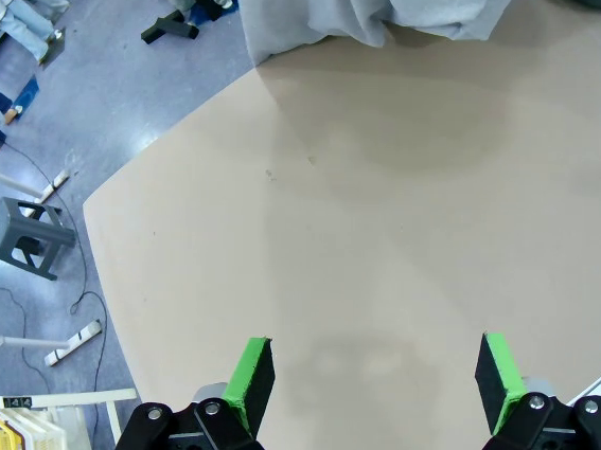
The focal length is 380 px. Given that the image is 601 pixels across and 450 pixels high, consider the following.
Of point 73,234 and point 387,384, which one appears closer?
point 387,384

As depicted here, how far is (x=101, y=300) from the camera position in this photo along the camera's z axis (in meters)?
1.689

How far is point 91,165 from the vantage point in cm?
189.8

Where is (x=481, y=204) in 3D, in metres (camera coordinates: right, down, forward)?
(0.199, -0.022, 0.389)

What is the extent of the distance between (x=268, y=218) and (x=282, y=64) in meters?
0.230

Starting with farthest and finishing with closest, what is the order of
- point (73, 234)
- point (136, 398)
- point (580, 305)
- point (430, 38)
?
point (73, 234) → point (136, 398) → point (430, 38) → point (580, 305)

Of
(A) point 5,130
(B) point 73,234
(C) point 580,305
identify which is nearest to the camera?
(C) point 580,305

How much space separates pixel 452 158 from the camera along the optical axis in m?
0.412

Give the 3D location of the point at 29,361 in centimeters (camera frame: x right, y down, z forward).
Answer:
(-163.0, 82.3, 178.7)

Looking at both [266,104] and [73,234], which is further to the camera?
[73,234]

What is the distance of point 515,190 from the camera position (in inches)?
14.92

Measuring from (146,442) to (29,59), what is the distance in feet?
12.587

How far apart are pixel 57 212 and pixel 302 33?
2030mm

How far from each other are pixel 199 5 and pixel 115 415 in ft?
6.954

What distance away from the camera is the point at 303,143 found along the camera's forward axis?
47.8cm

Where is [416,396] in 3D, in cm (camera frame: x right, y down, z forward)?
(12.2, 18.3, 36.7)

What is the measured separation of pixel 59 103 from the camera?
2.187 metres

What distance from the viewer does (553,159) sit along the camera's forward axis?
0.370 metres

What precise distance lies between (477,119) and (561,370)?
0.995 ft

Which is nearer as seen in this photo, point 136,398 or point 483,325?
point 483,325

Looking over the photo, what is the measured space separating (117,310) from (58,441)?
3.549 feet

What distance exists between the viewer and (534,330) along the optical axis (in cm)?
34.0

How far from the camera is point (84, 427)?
4.578 feet
